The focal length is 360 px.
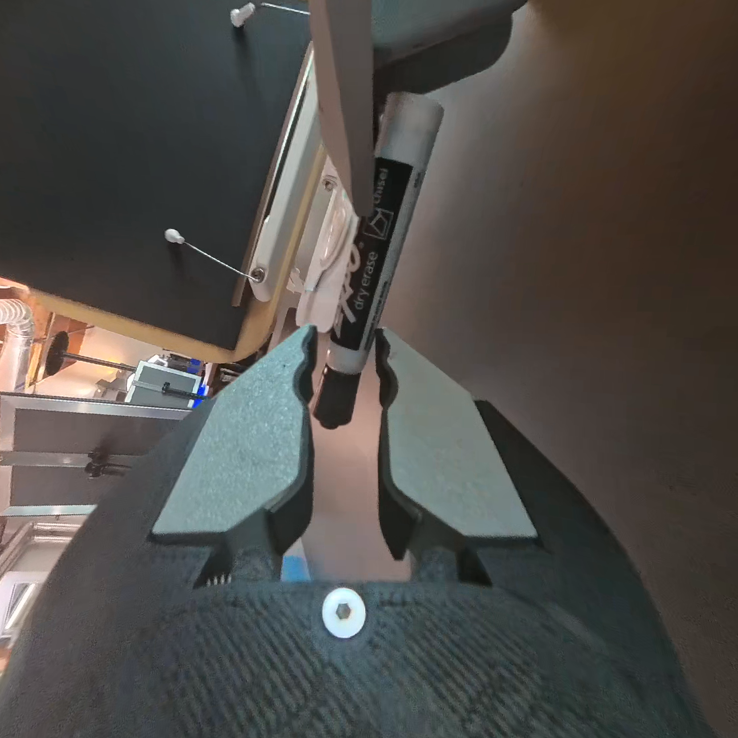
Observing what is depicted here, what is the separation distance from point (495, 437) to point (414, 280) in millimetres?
178

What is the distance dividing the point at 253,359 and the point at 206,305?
2.353 meters

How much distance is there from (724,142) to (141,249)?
0.345 m

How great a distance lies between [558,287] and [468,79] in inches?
7.87

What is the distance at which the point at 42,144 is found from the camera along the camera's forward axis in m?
0.303

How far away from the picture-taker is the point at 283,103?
27.8 centimetres

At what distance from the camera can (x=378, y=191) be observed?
11.2 centimetres

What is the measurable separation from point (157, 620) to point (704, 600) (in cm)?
11.9

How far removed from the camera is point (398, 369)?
0.107 m

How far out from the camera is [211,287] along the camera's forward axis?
0.282 metres

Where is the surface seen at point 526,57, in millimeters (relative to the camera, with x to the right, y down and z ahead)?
(87, -174, 202)

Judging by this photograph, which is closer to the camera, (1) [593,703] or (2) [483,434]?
(1) [593,703]

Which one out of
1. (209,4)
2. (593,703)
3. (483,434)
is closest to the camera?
(593,703)

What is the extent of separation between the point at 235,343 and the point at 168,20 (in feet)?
0.920

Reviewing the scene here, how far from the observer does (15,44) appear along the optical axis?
315mm

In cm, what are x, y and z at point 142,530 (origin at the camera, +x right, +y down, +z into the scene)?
(-4.1, 2.9, 6.2)

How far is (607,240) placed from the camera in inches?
5.32

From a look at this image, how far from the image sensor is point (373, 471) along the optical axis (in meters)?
0.232

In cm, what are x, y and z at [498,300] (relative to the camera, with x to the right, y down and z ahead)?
(6.1, -3.3, 17.4)

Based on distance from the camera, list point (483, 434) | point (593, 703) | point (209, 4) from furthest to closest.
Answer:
1. point (209, 4)
2. point (483, 434)
3. point (593, 703)

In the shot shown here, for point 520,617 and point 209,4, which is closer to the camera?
point 520,617

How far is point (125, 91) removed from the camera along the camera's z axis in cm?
29.1

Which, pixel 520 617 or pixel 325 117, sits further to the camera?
pixel 325 117
